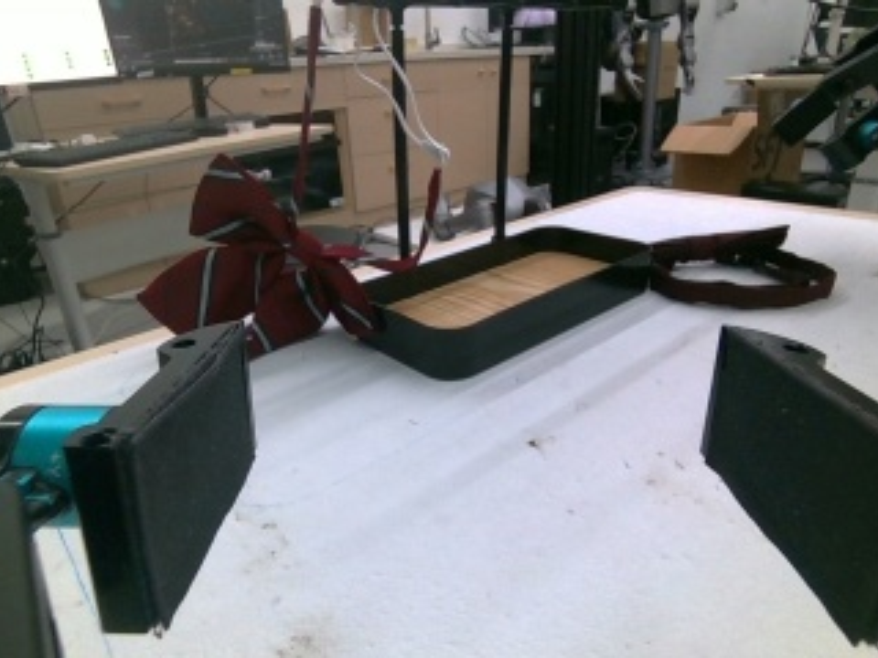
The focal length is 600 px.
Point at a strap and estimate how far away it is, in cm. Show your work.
Location: (747, 250)
Endpoints: (650, 275), (820, 264)
Span in pixels = √((820 - 650)² + (275 - 264)²) = 170 px
Physical span ≈ 11.9 cm
Depth = focal length × physical span / span in pixels = 600 × 11.9 / 170 = 42.0 cm
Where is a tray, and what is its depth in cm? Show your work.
Location: (481, 281)
Endpoints: (368, 345), (648, 256)
Span in pixels = √((648 - 368)² + (345 - 256)²) = 294 px
Physical span ≈ 19.4 cm
Depth = focal length × physical span / span in pixels = 600 × 19.4 / 294 = 39.6 cm
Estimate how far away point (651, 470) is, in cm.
24.1
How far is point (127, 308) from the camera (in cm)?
226.1
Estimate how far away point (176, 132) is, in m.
1.558
